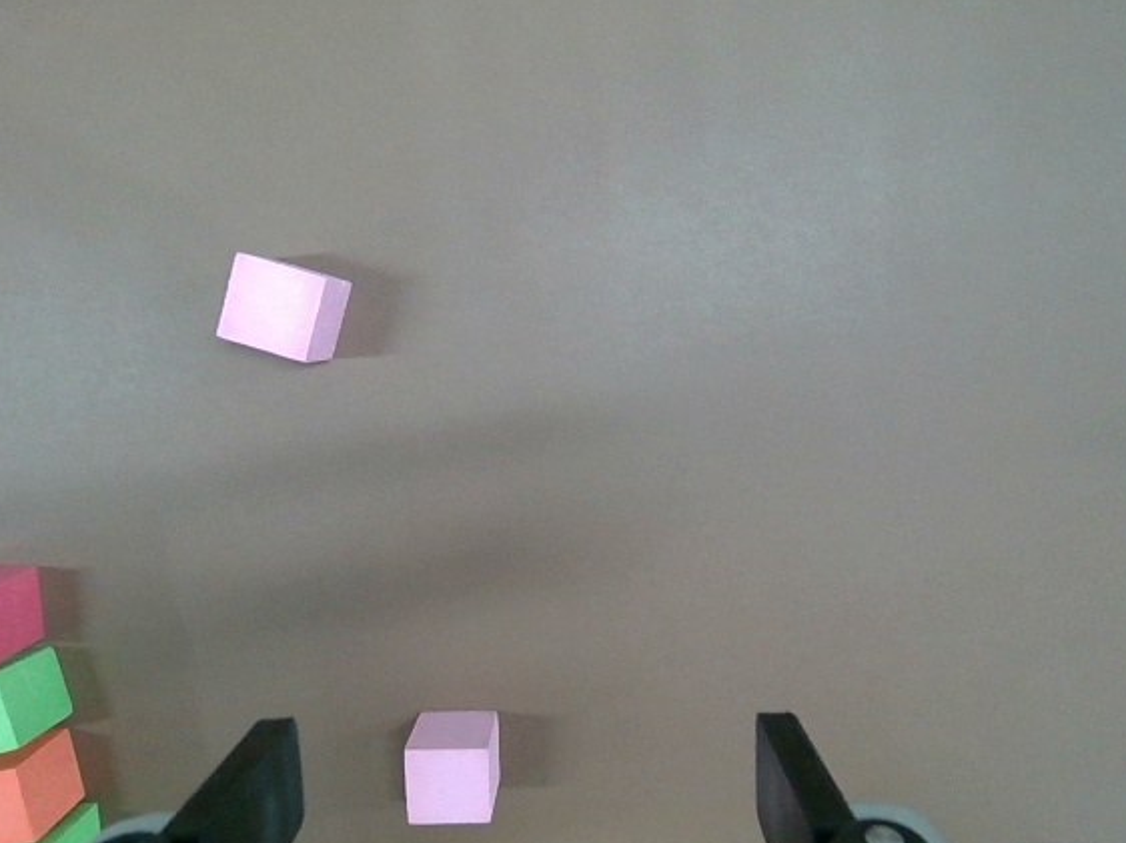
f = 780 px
How wide is the pink cube at pixel column 281, row 309, so I know how far to open the claw? 8 cm
Find the distance between the pink cube at pixel column 281, row 309 and the orange block at pixel column 5, row 799. 42 cm
How far into the scene is the pink cube at pixel column 281, row 309, counting from the camera? 52 cm
